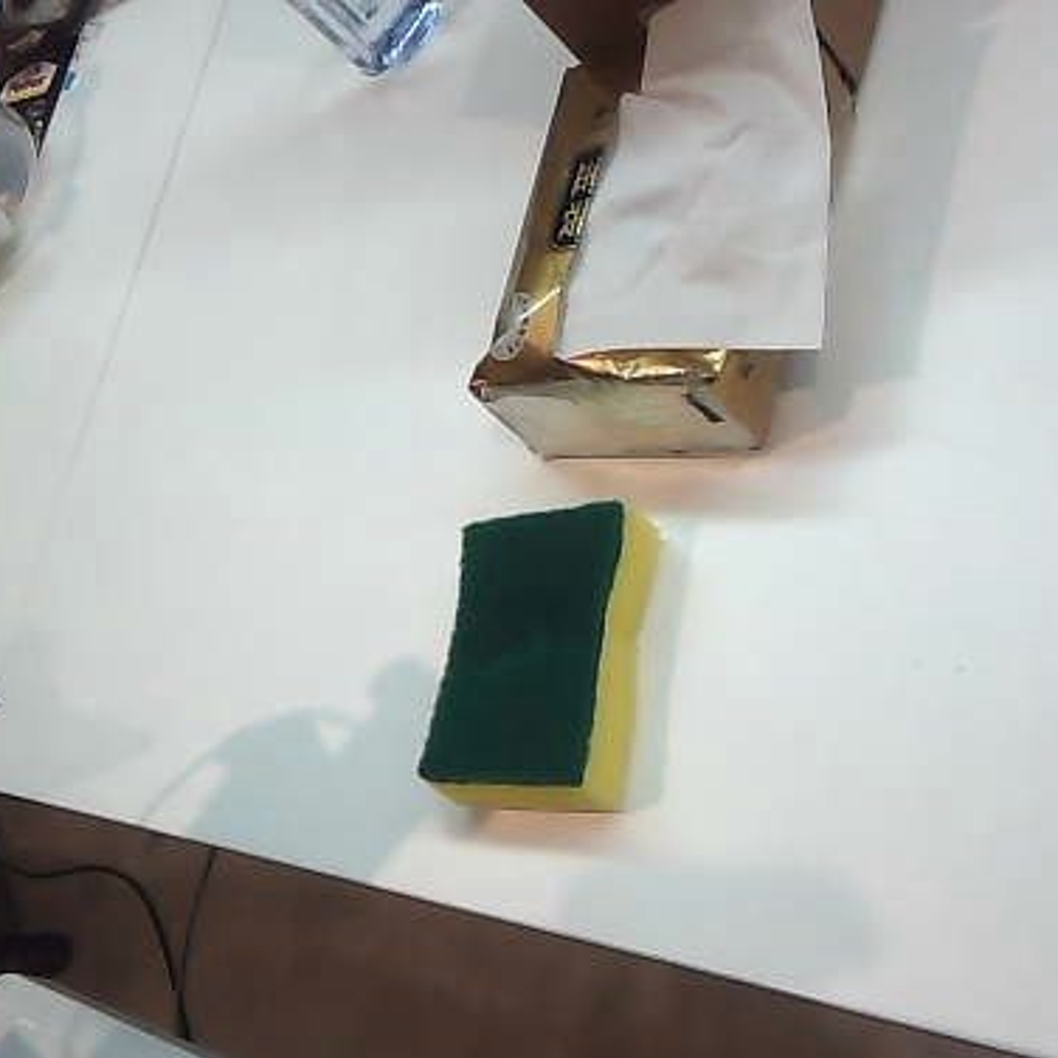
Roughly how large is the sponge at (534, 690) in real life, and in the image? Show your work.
Physical span ≈ 10.6 cm
Opposite edges: (517, 809), (561, 511)
Span in the image = √((561 - 517)² + (809 - 511)²) = 301 px
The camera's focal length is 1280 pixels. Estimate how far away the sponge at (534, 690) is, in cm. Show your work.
Depth = focal length · physical span / span in the image = 1280 · 10.6 / 301 = 45.1 cm
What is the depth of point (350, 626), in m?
0.550
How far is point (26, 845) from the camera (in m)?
2.075
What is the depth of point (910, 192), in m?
0.436
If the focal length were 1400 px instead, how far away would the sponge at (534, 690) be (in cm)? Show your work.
Depth = focal length · physical span / span in the image = 1400 · 10.6 / 301 = 49.3 cm
